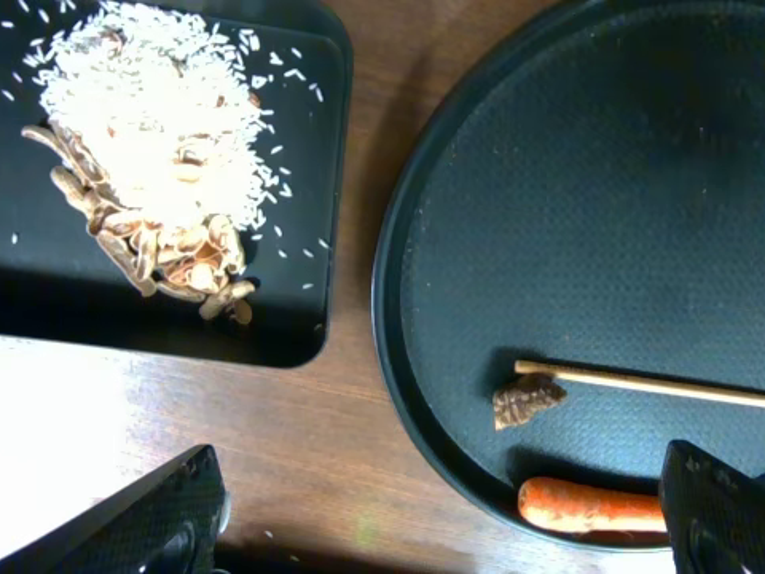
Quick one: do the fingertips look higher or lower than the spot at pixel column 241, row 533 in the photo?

Higher.

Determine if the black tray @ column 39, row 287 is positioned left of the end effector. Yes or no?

Yes.

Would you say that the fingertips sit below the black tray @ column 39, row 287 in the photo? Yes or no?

Yes.

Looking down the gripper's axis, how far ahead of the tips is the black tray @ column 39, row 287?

20.5 cm.

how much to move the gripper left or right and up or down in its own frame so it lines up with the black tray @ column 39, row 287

24.4 cm to the left, then 6.3 cm down.

